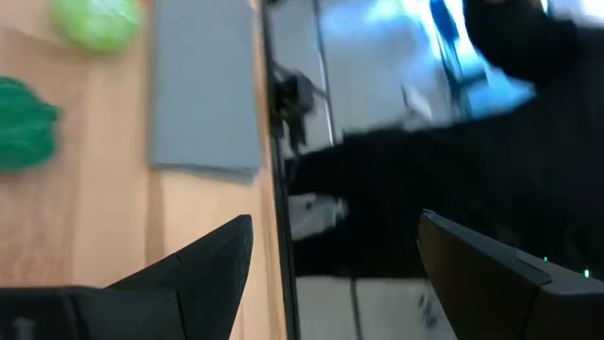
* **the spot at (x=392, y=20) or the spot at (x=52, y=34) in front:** The spot at (x=52, y=34).
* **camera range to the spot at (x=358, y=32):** 235.9 cm.
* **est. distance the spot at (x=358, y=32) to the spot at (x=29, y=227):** 251.7 cm.
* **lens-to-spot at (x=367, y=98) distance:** 224.0 cm.
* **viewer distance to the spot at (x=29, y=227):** 18.0 cm.
